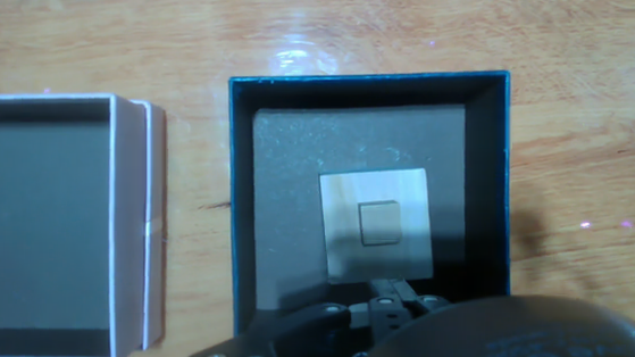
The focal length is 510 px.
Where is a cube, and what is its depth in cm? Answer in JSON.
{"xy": [378, 223], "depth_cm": 27.6}
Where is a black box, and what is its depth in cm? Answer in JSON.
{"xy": [489, 194], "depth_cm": 29.6}
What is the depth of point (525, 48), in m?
0.344
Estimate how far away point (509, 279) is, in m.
0.274
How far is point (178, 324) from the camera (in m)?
0.350
